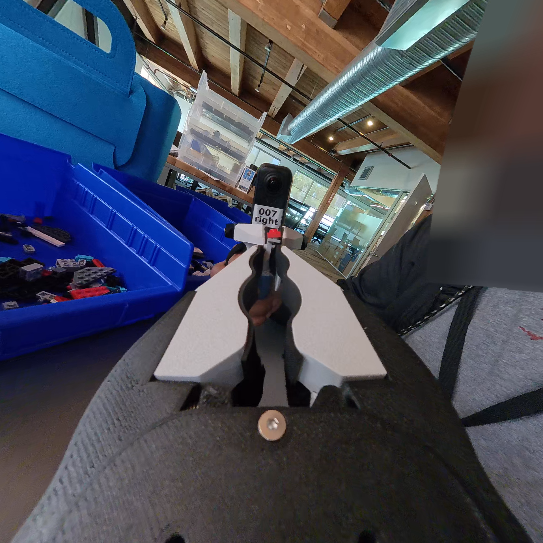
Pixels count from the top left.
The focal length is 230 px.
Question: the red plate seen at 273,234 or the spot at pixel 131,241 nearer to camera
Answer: red plate seen at 273,234

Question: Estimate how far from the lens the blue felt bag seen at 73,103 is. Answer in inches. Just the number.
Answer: 14.5

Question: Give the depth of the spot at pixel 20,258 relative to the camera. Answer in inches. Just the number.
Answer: 10.0

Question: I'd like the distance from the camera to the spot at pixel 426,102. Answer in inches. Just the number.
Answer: 128.7

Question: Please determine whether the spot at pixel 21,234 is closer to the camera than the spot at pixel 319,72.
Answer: yes

